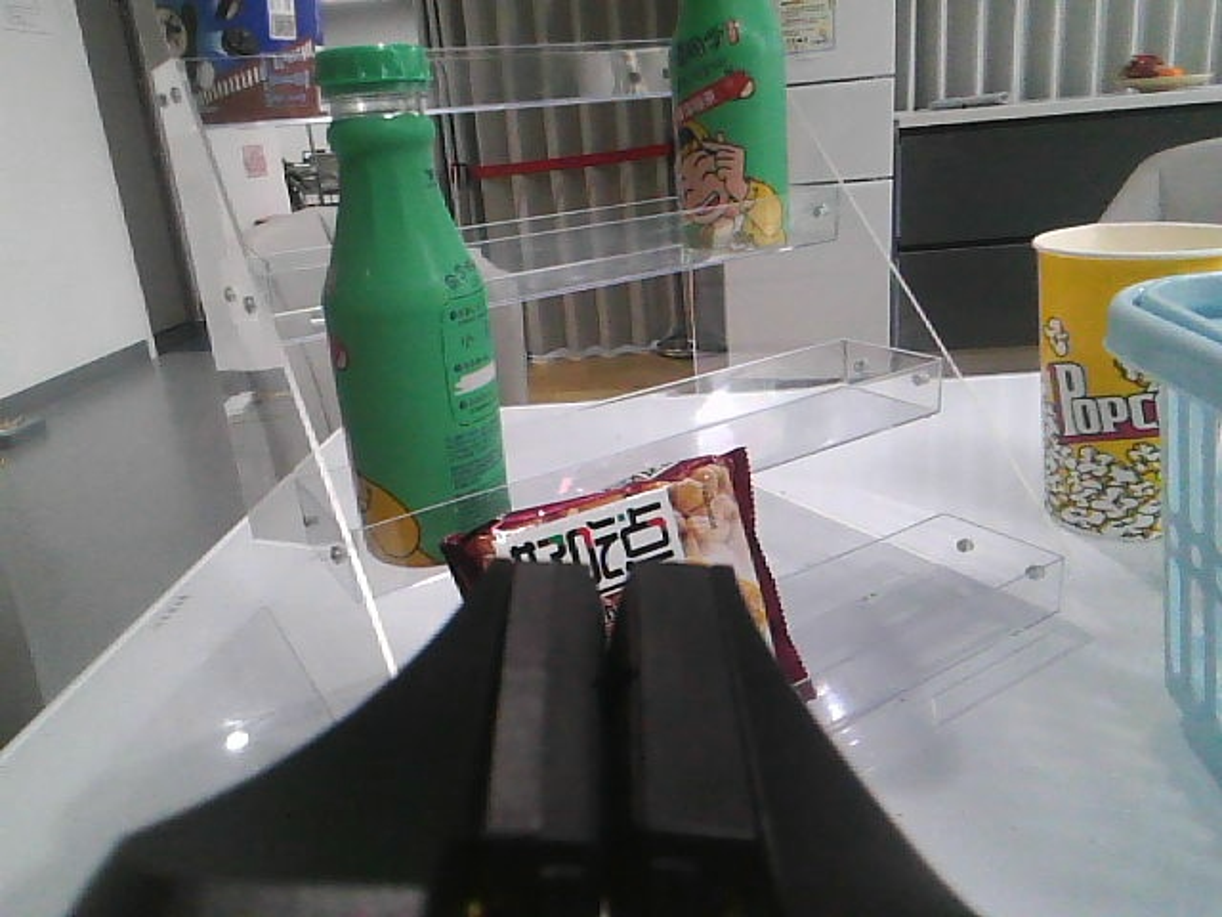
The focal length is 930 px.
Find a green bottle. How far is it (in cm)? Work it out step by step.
Pixel: (403, 344)
Endpoints: (374, 46), (437, 562)
Apparent size = sqrt((437 - 374)**2 + (562 - 46)**2) = 520 px
Physical size ~ 19.9 cm
Distance = focal length * physical size / apparent size = 930 * 19.9 / 520 = 35.6 cm
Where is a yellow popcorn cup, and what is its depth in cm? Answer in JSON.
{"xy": [1108, 383], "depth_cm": 54.5}
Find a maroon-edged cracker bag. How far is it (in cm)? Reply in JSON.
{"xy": [650, 545], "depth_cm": 38.6}
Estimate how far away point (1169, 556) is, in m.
0.391
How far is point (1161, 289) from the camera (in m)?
0.381
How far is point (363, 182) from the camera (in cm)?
35.8
